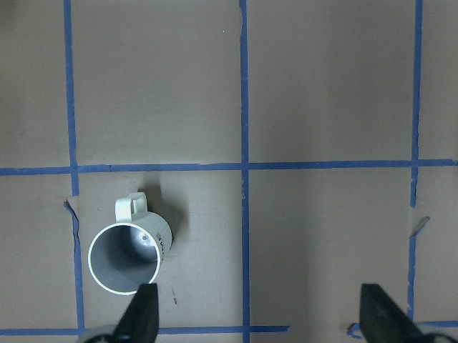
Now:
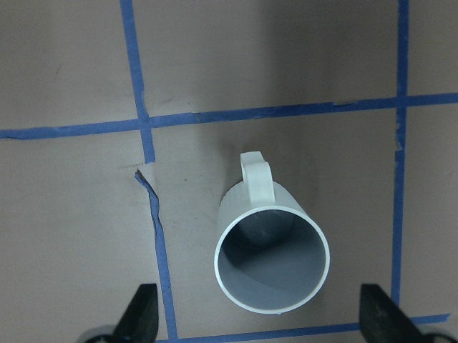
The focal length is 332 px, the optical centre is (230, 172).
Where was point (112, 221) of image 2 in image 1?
[46, 234]
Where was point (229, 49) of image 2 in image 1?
[132, 126]
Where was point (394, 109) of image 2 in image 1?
[240, 171]
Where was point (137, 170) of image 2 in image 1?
[66, 200]
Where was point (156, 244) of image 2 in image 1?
[74, 253]
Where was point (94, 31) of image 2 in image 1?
[48, 111]
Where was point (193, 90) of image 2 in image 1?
[107, 150]
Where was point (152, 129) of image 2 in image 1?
[79, 174]
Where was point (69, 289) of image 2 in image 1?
[10, 283]
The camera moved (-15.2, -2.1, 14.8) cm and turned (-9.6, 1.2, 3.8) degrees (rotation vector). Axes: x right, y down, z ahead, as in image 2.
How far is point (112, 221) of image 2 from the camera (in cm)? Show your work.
In image 1: (46, 234)
Lens distortion: small
With the camera's turn undone = (46, 234) rotated by (9.6, -1.2, -3.8) degrees = (43, 190)
Disparity in x = 43 - 112 = -69 px
Pixels from centre = 43 - 230 = -187 px
Depth = (focal length * move right - pixels from centre * move ahead) / disparity = (332 * (-15.2) - (-187) * 14.8) / (-69) = (-5046.4 - (-2767.6)) / (-69) = -2278.8 / (-69) = 33.0 cm
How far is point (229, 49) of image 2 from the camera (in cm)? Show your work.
In image 1: (132, 126)
Lens distortion: small
With the camera's turn undone = (132, 126) rotated by (9.6, -1.2, -3.8) degrees = (116, 74)
Disparity in x = 116 - 229 = -113 px
Pixels from centre = 116 - 230 = -114 px
Depth = (focal length * move right - pixels from centre * move ahead) / disparity = (332 * (-15.2) - (-114) * 14.8) / (-113) = (-5046.4 - (-1687.2)) / (-113) = -3359.2 / (-113) = 29.7 cm
